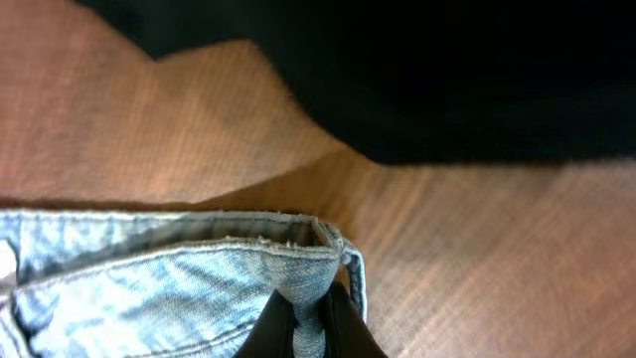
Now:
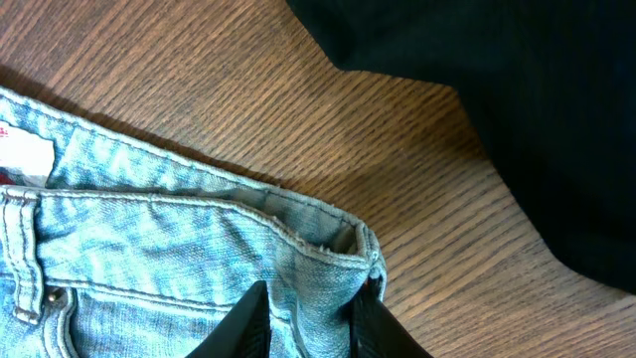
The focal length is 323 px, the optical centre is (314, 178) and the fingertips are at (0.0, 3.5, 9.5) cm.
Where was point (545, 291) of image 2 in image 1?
[483, 198]
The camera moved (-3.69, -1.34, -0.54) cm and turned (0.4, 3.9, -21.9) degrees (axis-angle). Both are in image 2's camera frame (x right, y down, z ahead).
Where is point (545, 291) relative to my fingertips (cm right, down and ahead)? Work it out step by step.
Same point in image 1: (483, 198)
Lens distortion: small
Without the rotation = (483, 198) rotated by (-0.4, -3.9, 21.9) degrees = (437, 255)
Shift in x = 437 - 545 = -108 px
Pixels from centre = 437 - 314 = 123 px
Depth = (focal length * move right - pixels from centre * move ahead) / shift = (323 * (-3.69) - 123 * (-0.54)) / (-108) = (-1191.87 - (-66.42)) / (-108) = -1125.45 / (-108) = 10.4 cm
Right of the camera = (x - centre x) * depth / focal length = (545 - 314) * 10.4 / 323 = 7.4 cm
Down from the camera = (y - centre y) * depth / focal length = (291 - 178) * 10.4 / 323 = 3.6 cm
From the fingertips = (right, down, depth) - fingertips = (7.4, 3.6, 10.4) - (0.0, 3.5, 9.5) = (7.4, 0.1, 0.9) cm
Between the fingers? no
